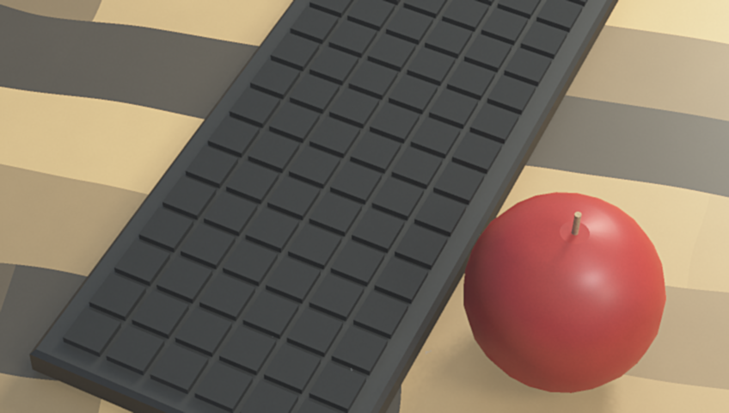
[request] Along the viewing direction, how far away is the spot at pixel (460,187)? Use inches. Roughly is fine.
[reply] 29 inches
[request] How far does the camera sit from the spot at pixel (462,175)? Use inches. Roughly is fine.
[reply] 29 inches
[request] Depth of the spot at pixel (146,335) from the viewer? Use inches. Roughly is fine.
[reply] 27 inches
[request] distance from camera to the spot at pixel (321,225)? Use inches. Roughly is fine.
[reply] 28 inches
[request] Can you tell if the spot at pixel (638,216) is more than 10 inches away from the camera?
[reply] yes
